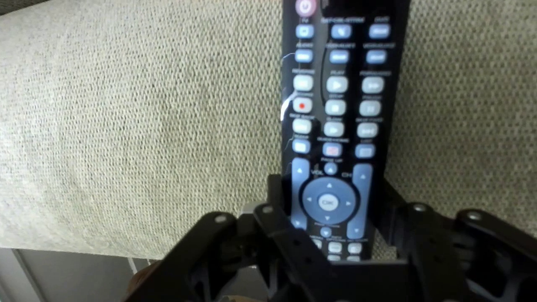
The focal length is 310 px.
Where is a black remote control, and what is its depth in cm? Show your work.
Pixel: (335, 126)
Edges: (282, 128), (389, 130)
Span in the image = √((389 - 282)² + (130 - 128)²) = 107 px
Physical span ≈ 4.7 cm
Distance = focal length × physical span / span in the image = 310 × 4.7 / 107 = 13.6 cm
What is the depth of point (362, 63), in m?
0.124
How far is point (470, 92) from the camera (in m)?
0.153
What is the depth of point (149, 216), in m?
0.237
